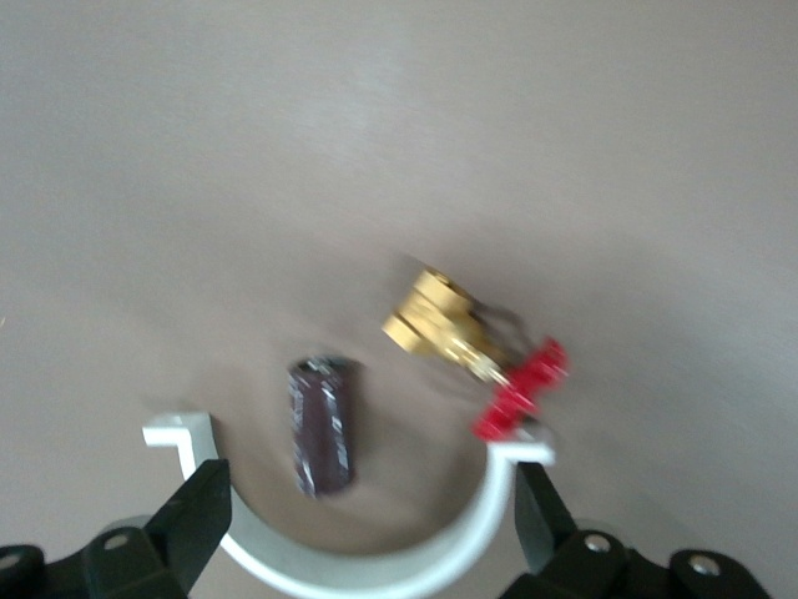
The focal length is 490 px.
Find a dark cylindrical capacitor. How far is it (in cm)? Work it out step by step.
Pixel: (319, 381)
Endpoints: (322, 356), (322, 494)
Size in the image = 494 − 356 = 138 px
Actual size ≈ 6.6 cm
Depth = focal length × actual size ÷ size in the image = 490 × 6.6 ÷ 138 = 23.4 cm
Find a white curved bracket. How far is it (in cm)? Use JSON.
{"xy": [294, 568], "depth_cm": 25.1}
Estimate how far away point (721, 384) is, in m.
0.216
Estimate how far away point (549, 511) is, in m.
0.120
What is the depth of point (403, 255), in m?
0.229
